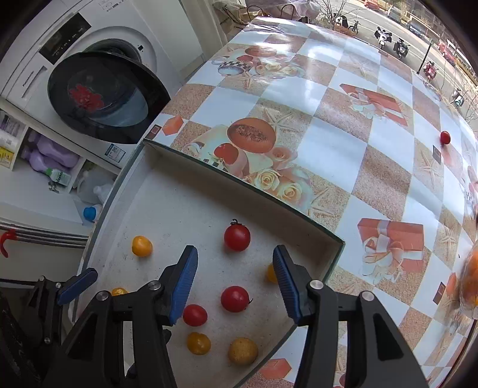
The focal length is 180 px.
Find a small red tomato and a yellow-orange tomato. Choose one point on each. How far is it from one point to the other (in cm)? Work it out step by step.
Small red tomato: pixel (236, 235), depth ≈ 14.2 cm
Yellow-orange tomato: pixel (142, 247), depth ≈ 15.8 cm
Offset across the image ≈ 9.2 cm
Depth offset = 15.8 - 14.2 = 1.6 cm
Distance = √(offset across the image² + depth offset²) = √(9.2² + 1.6²) = 9.3 cm
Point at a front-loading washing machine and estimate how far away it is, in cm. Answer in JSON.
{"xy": [120, 77], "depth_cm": 30.9}
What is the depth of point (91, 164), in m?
0.705
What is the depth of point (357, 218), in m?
0.139
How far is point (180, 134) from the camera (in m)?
0.203
